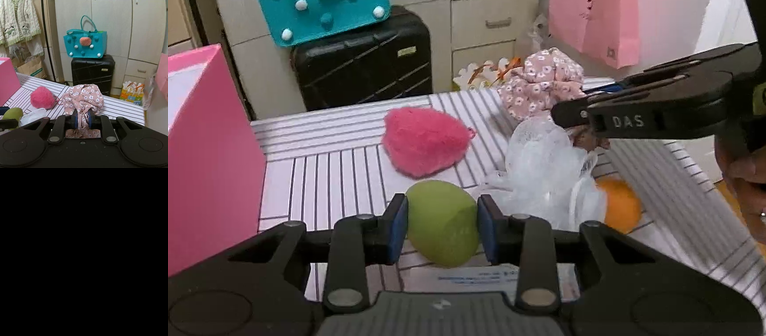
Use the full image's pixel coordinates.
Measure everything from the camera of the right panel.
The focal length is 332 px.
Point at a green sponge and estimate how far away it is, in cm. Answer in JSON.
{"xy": [442, 228], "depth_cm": 14.2}
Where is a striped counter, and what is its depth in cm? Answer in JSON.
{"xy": [330, 171], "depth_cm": 24.5}
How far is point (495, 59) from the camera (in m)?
1.20
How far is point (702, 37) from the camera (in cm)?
51.7
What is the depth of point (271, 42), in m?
0.86
